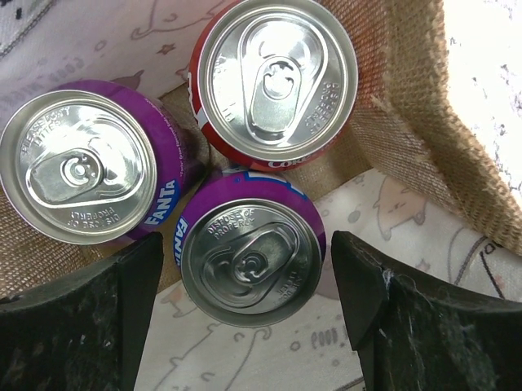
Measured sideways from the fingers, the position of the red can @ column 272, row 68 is 1.0 cm to the right.
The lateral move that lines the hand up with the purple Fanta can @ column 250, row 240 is 0.2 cm to the right.
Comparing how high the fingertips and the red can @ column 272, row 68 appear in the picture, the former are lower.
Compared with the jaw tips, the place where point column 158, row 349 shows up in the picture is lower.
